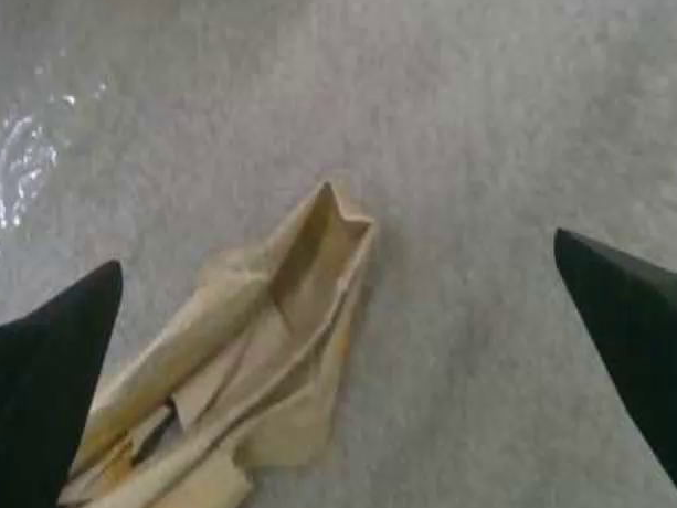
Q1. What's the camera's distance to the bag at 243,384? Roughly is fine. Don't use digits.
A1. Twenty-one centimetres.

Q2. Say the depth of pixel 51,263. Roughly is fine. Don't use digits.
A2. Twenty-seven centimetres.

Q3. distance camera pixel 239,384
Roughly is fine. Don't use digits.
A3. Twenty-one centimetres.

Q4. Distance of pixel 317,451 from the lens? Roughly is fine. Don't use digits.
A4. Twenty-four centimetres.

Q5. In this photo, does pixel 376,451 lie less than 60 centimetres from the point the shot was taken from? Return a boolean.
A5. True

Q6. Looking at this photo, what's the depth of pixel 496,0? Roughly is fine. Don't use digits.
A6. Twenty-seven centimetres.

